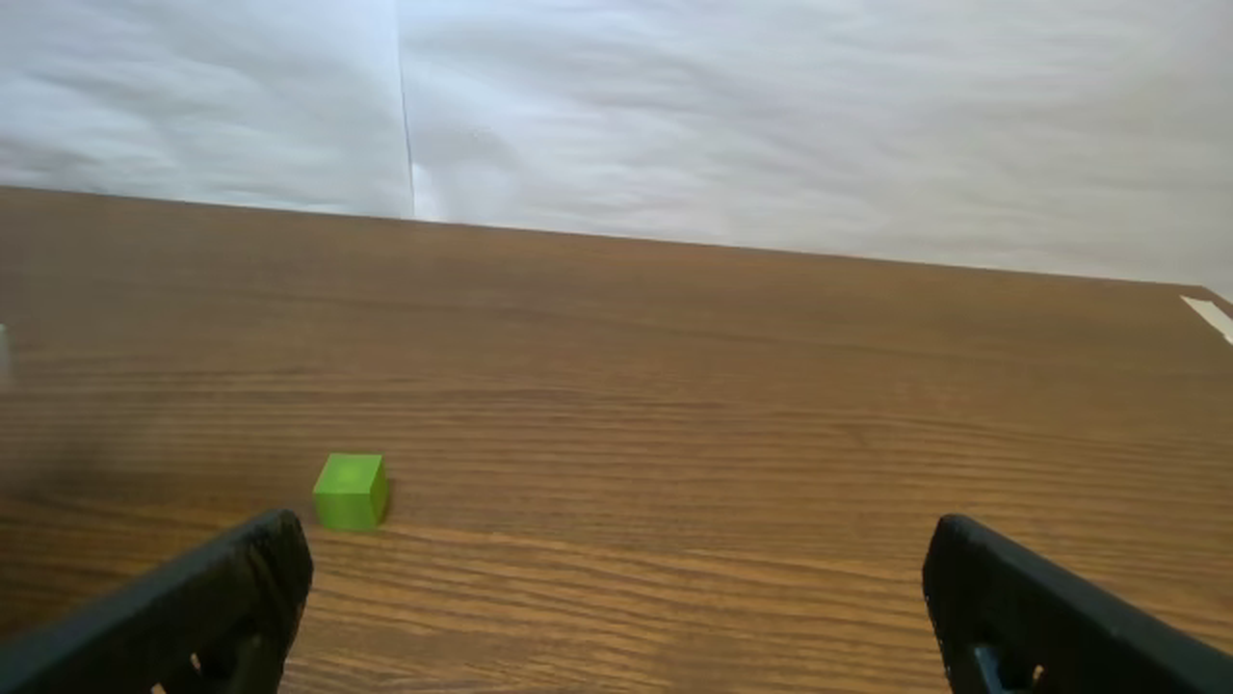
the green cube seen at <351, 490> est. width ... 0.034 m
